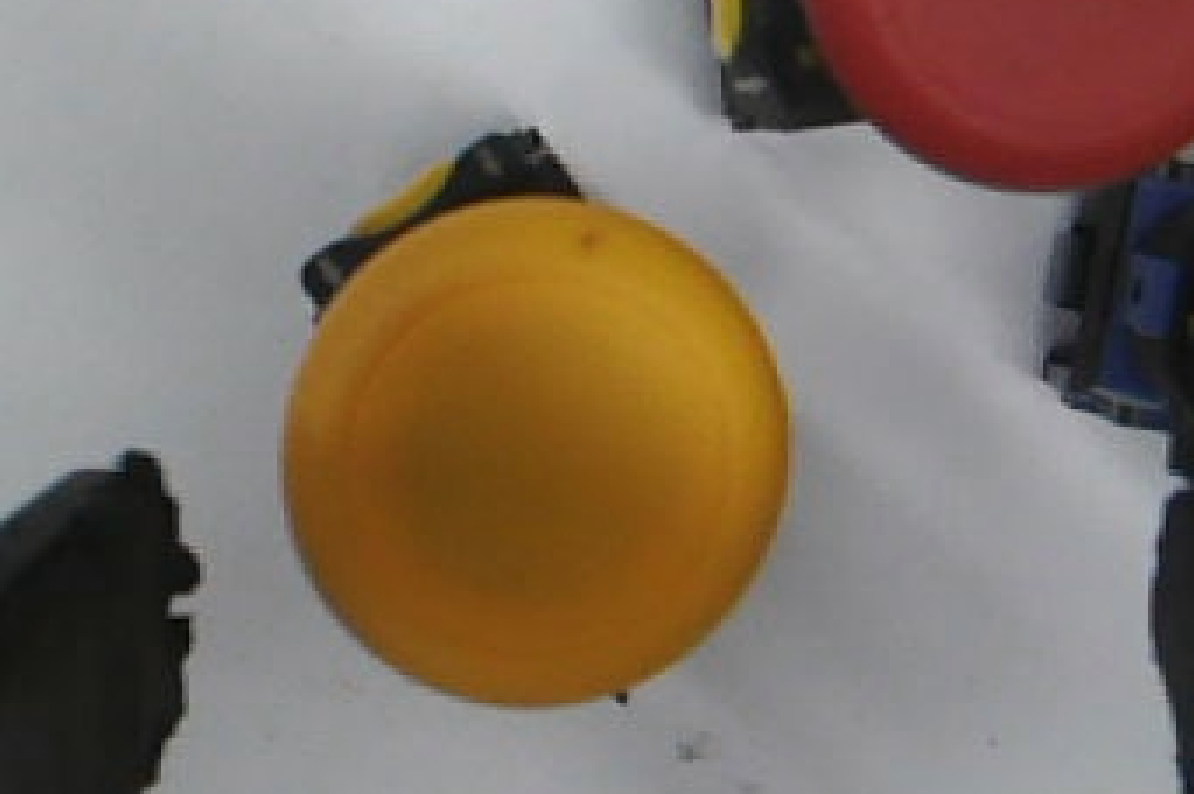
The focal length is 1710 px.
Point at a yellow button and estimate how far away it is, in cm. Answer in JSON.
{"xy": [537, 428], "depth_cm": 12.7}
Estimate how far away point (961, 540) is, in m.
0.210
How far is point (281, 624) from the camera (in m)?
0.201
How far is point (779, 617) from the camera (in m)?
0.208
